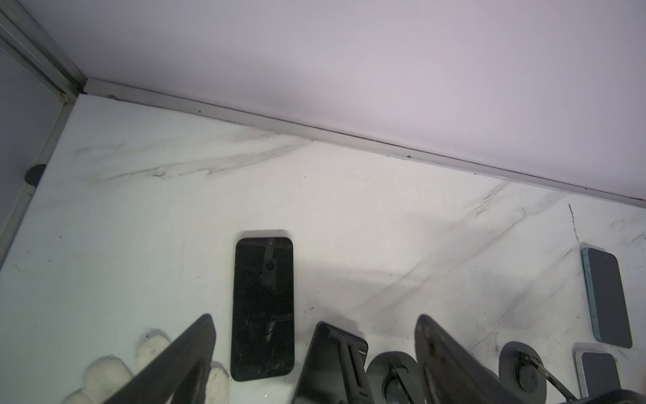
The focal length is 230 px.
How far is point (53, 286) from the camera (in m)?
0.237
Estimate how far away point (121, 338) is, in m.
0.238
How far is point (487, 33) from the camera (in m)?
0.225
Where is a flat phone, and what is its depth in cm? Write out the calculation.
Location: (262, 309)
Edge pixels: (232, 309), (293, 309)
Size in pixels = 293 - 232 = 61 px
Actual size ≈ 7.2 cm
Distance from the camera = focal length * actual size / size in pixels = 230 * 7.2 / 61 = 27.1 cm
